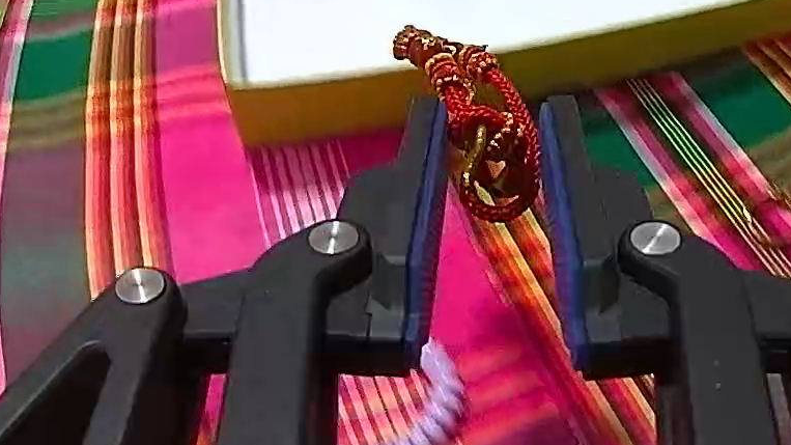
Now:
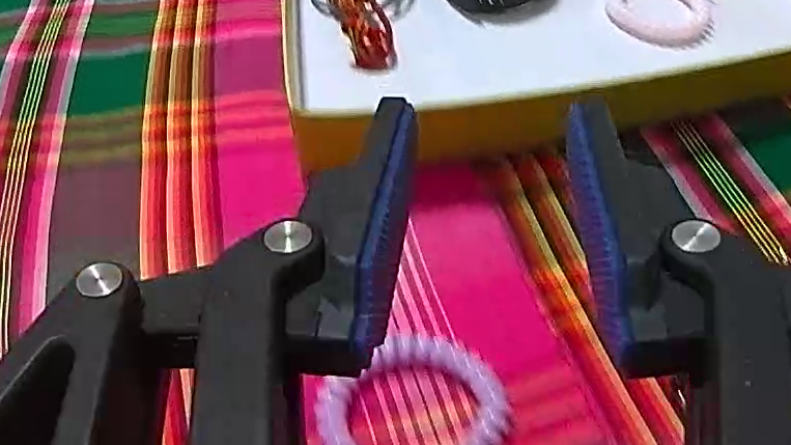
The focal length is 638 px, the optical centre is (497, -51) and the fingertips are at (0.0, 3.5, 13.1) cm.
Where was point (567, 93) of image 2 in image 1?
[515, 53]
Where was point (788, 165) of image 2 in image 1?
[751, 121]
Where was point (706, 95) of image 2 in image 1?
[662, 49]
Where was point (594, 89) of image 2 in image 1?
[544, 46]
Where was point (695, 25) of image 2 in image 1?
out of view
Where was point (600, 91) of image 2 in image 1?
[551, 48]
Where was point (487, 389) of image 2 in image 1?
[437, 366]
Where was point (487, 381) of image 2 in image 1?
[437, 358]
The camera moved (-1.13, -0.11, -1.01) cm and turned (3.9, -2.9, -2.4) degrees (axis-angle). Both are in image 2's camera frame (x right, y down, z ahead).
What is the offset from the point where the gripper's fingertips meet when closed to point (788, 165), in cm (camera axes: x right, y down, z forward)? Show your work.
Match in image 1: (751, 121)
Lens distortion: too large to triangulate
Depth by eye ≈ 23.9 cm
Right of the camera ≈ 12.3 cm
Down from the camera ≈ 9.1 cm
From the fingertips = (right, down, depth) - fingertips = (12.3, 9.1, 23.9) - (0.0, 3.5, 13.1) = (12.3, 5.6, 10.8) cm
If I closed now, would that point be between the fingertips? no
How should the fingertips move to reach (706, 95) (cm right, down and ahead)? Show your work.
Match in image 1: (662, 49)
Lens distortion: too large to triangulate
Depth by eye ≈ 25.2 cm
Right of the camera ≈ 8.7 cm
Down from the camera ≈ 6.1 cm
From the fingertips = (right, down, depth) - fingertips = (8.7, 6.1, 25.2) - (0.0, 3.5, 13.1) = (8.7, 2.6, 12.1) cm
If I closed now, would that point be between the fingertips? no
